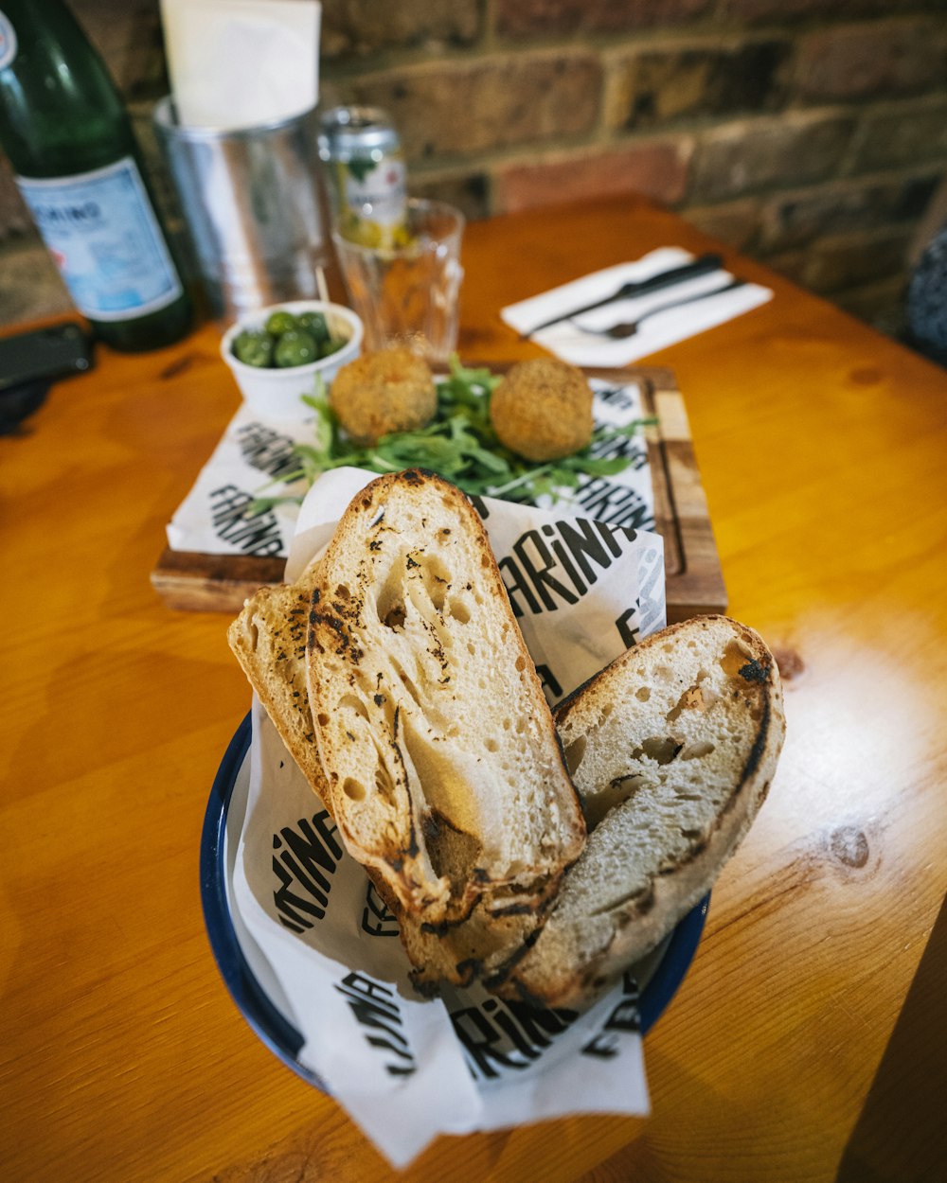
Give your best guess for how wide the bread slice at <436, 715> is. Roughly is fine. 8 centimeters.
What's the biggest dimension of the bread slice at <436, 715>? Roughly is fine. 18 centimeters.
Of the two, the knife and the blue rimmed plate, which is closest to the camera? The blue rimmed plate.
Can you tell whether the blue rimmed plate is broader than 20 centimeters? No.
